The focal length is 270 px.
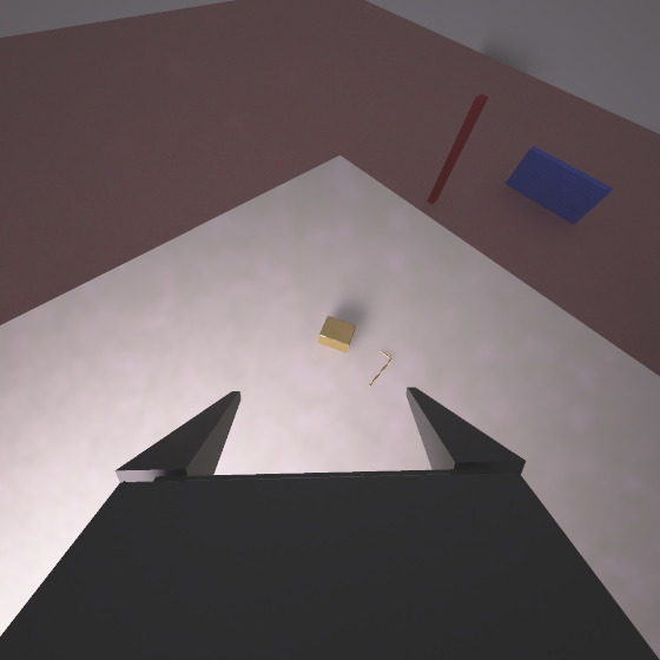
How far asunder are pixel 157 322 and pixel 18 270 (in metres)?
1.63

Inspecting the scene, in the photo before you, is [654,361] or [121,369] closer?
[121,369]

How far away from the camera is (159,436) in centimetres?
41.3

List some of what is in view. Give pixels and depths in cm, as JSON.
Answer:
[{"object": "block", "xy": [336, 334], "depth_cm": 47.9}, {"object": "hex key", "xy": [382, 368], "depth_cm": 49.4}]

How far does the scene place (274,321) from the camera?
1.708 ft

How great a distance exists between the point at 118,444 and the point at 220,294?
0.30 metres

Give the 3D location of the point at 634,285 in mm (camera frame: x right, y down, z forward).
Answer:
(1994, -289, 1755)

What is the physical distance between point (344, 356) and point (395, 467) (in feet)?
0.65

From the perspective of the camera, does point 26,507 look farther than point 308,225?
No

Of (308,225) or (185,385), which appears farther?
(308,225)

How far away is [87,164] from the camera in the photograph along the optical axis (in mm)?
1823

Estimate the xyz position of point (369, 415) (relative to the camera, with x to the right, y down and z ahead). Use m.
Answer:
(0.067, 0.145, 0.455)

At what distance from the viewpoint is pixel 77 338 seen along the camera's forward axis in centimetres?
47.1

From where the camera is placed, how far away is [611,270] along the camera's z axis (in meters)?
1.80

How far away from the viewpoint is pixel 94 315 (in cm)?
49.4

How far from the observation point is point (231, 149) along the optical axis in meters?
2.04

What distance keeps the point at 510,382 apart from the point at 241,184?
6.571 feet

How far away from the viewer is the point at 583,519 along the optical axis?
41.3 centimetres
